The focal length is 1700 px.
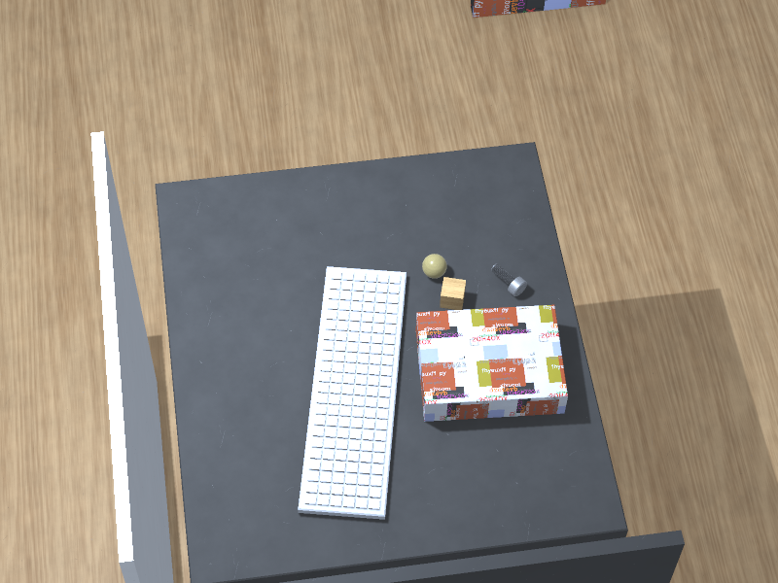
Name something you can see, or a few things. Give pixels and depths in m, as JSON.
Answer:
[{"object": "ball", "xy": [434, 265], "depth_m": 2.726}, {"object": "block", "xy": [452, 293], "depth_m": 2.699}]

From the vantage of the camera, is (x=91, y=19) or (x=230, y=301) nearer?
(x=230, y=301)

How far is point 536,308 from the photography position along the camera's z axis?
8.733 feet

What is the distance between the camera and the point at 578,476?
2.569 metres

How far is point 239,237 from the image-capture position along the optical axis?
2.796 metres

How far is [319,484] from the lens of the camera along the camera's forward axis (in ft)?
8.339

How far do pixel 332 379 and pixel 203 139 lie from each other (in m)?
1.262

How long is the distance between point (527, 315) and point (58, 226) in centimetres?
135.4

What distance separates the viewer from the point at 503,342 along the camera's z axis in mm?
2628

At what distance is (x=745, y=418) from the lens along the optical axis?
11.155ft

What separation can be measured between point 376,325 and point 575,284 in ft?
3.190

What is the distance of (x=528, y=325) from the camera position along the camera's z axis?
2644mm

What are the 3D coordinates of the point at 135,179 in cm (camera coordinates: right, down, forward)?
(-55.2, -24.5, 369.9)

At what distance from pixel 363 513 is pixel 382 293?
15.14 inches

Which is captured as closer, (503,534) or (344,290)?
(503,534)

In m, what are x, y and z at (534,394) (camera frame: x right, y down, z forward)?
(0.221, 0.157, 2.579)

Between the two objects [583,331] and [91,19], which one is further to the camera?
[91,19]

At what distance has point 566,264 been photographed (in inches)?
141.43
